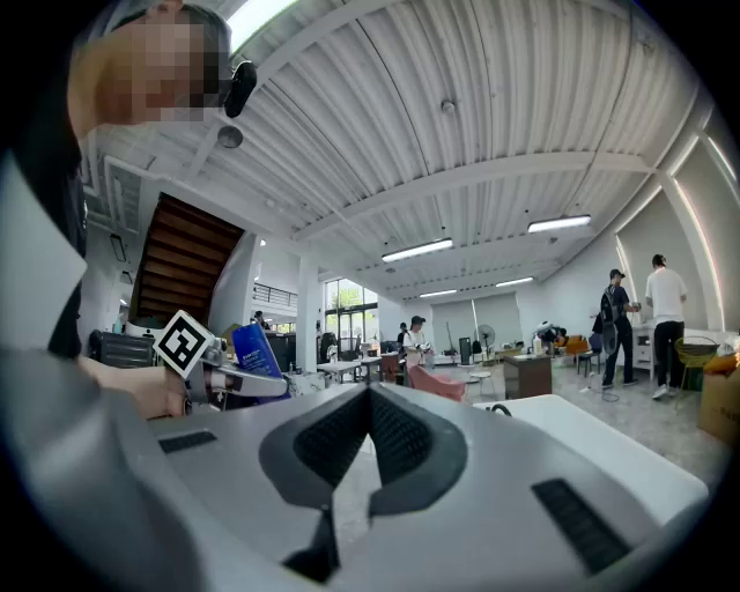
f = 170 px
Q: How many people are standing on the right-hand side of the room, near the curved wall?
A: Two people are standing there.
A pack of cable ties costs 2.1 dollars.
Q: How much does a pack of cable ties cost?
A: A pack of cable ties costs 2.1 dollars.
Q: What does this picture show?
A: A fisheye view from a gripper shows a large, bright indoor space with a corrugated white ceiling, scattered furniture and several people, one of them close to the camera.
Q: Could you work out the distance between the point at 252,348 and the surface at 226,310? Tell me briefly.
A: 2.82 m
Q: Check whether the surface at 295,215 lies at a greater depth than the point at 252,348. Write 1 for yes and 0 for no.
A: 1
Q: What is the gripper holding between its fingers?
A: The gripper isn't holding anything.
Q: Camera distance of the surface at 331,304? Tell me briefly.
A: Around 5.45 m.
